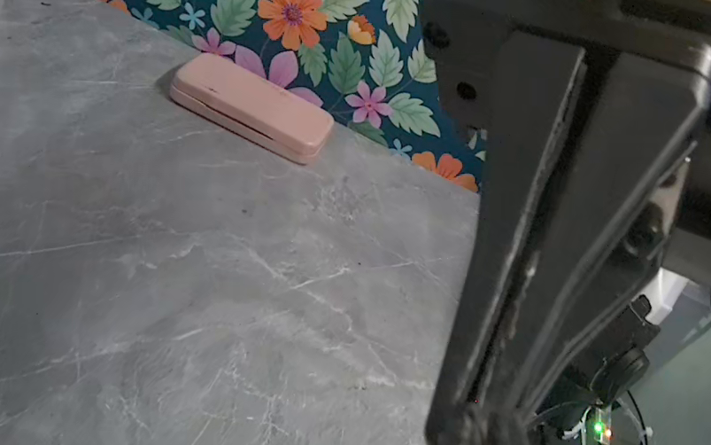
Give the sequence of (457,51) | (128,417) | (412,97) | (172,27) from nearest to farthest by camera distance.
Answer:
(457,51) < (128,417) < (412,97) < (172,27)

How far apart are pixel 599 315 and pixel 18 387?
1.323 ft

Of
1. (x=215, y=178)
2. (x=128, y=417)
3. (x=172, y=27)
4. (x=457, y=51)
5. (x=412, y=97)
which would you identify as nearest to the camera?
(x=457, y=51)

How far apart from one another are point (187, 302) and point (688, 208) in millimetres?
428

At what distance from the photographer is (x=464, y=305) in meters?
0.116

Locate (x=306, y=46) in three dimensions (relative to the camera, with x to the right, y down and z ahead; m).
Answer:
(-0.060, -0.215, 0.779)

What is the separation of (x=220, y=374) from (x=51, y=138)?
0.846 ft

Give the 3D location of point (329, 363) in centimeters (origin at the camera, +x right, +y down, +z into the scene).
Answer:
(-1.4, 9.9, 51.4)

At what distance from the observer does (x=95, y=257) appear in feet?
1.697

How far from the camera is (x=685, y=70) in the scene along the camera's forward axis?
4.32 inches

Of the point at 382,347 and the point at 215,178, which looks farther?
the point at 215,178

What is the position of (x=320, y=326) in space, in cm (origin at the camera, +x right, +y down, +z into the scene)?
(-2.2, 7.6, 53.5)

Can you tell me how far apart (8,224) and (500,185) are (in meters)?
0.482

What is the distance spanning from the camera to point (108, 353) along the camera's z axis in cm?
46.9

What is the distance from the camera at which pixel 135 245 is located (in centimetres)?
53.5

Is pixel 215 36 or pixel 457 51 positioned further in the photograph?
pixel 215 36

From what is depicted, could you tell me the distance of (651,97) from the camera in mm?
111

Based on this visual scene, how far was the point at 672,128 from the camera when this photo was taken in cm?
10.8

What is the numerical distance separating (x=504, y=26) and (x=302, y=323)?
0.420 meters

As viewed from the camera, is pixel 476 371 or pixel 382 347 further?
pixel 382 347

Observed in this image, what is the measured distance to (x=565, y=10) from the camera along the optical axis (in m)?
0.127

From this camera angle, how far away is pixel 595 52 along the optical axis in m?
0.122

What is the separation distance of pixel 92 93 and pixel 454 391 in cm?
60.9
